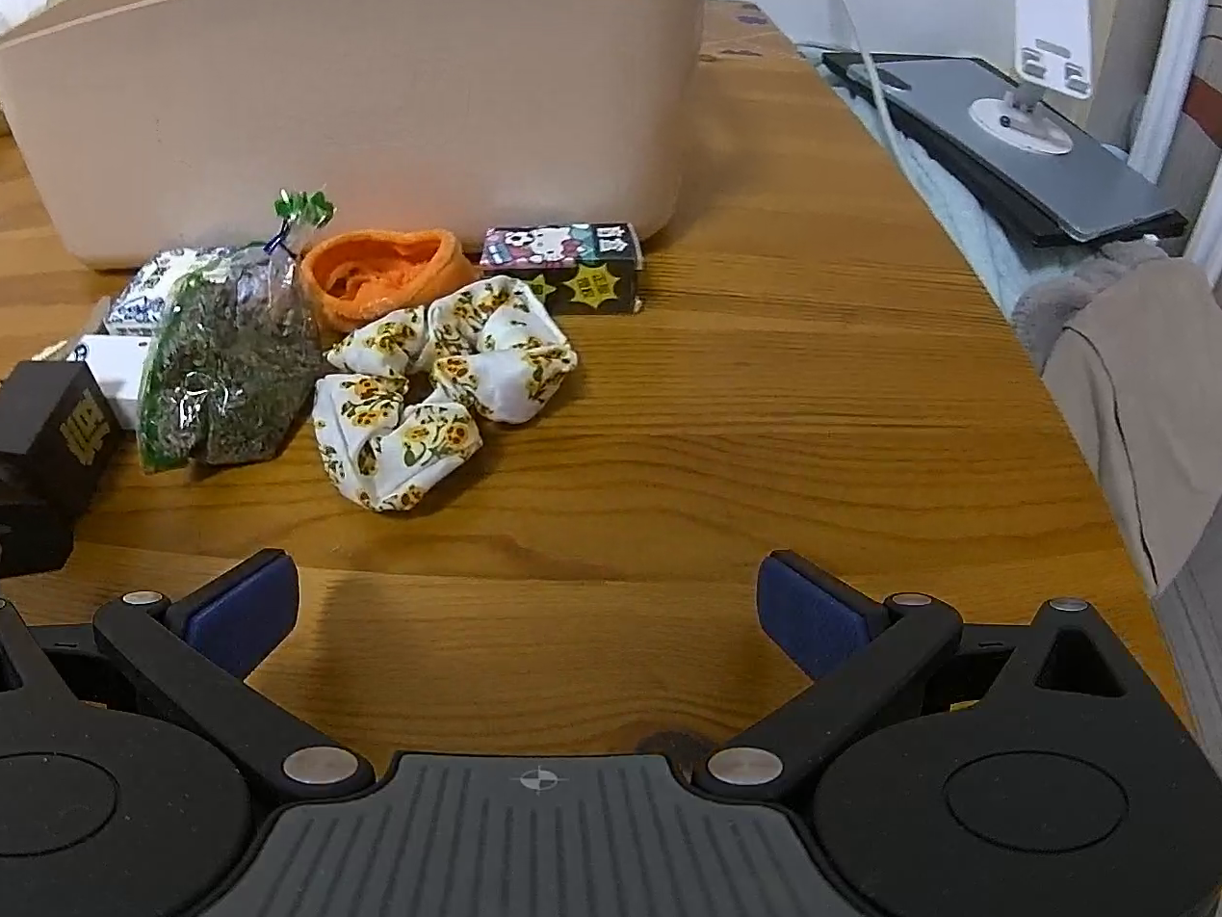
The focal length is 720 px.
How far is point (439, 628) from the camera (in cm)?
16.1
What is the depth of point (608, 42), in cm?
20.0
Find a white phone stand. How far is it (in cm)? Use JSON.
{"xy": [1044, 62], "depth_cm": 39.8}
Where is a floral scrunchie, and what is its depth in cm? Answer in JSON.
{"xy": [437, 379], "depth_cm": 19.8}
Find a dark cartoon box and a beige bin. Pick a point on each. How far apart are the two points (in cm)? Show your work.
Dark cartoon box: pixel (567, 269), depth ≈ 23.2 cm
Beige bin: pixel (370, 91), depth ≈ 21.0 cm
Gap in the image plane ≈ 8.3 cm
Depth gap = 23.2 - 21.0 = 2.2 cm
Straight-line distance = √(gap in the image plane² + depth gap²) = √(8.3² + 2.2²) = 8.6 cm
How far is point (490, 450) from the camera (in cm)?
20.2
